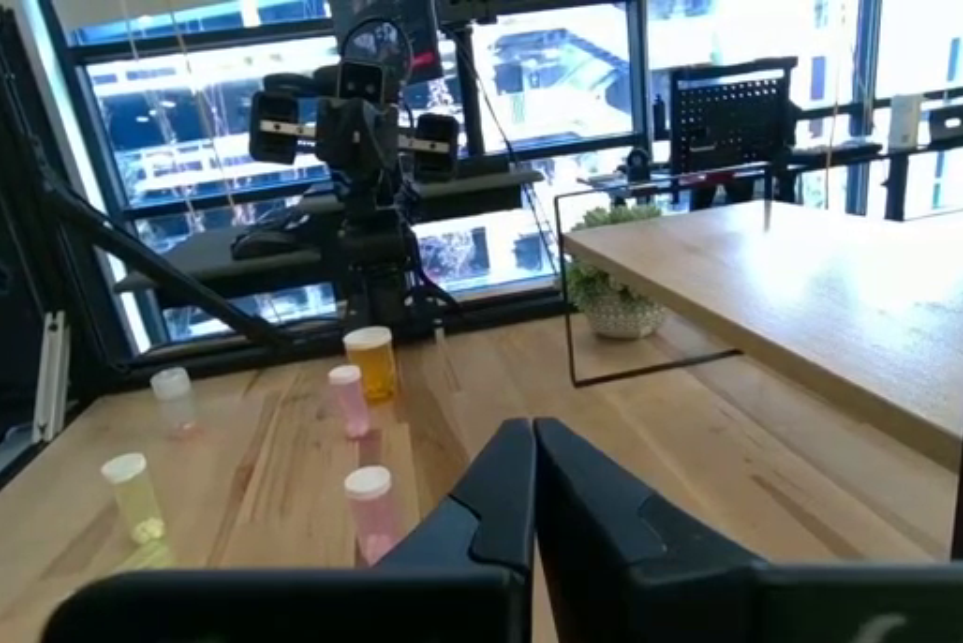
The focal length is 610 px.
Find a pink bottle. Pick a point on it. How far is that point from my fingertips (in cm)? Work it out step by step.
Where the fingertips would meet: pixel (539, 442), depth ≈ 10.9 cm
Pink bottle: pixel (345, 375), depth ≈ 51.9 cm
Forward = object depth - fingertip depth = 51.9 - 10.9 = 41.0 cm
Right of the fingertips ≈ -12.6 cm
Down from the fingertips ≈ 1.3 cm
Total distance = √(forward² + right² + down²) = √(41.0² + (-12.6)² + 1.3²) = 42.9 cm
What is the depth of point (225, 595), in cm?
3.5
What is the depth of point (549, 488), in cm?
8.4
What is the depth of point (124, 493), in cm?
40.5
